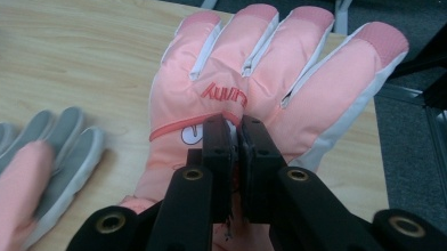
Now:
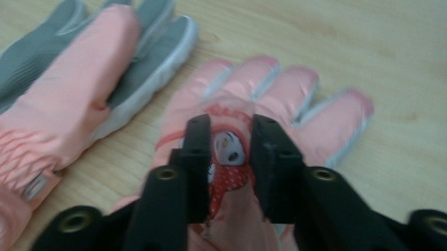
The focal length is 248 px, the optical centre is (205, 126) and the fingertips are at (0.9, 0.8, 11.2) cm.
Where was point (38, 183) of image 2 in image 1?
out of view
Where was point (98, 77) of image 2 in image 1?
[18, 207]
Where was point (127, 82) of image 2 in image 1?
[49, 194]
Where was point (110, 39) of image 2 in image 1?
[26, 173]
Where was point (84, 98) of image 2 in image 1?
[9, 227]
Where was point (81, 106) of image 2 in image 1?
[7, 234]
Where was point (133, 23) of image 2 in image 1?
[47, 151]
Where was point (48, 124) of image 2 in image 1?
out of view
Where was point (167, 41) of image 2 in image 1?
[79, 151]
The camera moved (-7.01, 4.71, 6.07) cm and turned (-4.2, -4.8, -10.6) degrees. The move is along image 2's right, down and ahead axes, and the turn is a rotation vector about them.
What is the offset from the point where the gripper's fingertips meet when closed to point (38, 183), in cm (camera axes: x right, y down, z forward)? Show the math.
Same point in image 1: out of view, so can't triangulate
Depth ~ 12.6 cm
Right of the camera = (x - centre x) * depth / focal length = (38 - 205) * 12.6 / 248 = -8.5 cm
Down from the camera = (y - centre y) * depth / focal length = (183 - 126) * 12.6 / 248 = 2.9 cm
From the fingertips = (right, down, depth) - fingertips = (-8.5, 2.9, 12.6) - (0.9, 0.8, 11.2) = (-9.4, 2.1, 1.4) cm
Between the fingers? no
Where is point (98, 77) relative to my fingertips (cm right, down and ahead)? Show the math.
Same point in image 1: (18, 207)
Lens distortion: small
Corrected for the turn = (18, 207) rotated by (4.2, 4.8, 10.6) degrees = (42, 152)
Shift in y = 152 - 77 = 75 px
Pixels from centre = 152 - 126 = 26 px
Depth = (focal length * move down - pixels from centre * move ahead) / shift = (248 * 4.71 - 26 * 6.07) / 75 = (1168.08 - 157.82) / 75 = 1010.26 / 75 = 13.5 cm
Right of the camera = (x - centre x) * depth / focal length = (98 - 205) * 13.5 / 248 = -5.8 cm
Down from the camera = (y - centre y) * depth / focal length = (77 - 126) * 13.5 / 248 = -2.7 cm
From the fingertips = (right, down, depth) - fingertips = (-5.8, -2.7, 13.5) - (0.9, 0.8, 11.2) = (-6.7, -3.5, 2.3) cm
Between the fingers? no
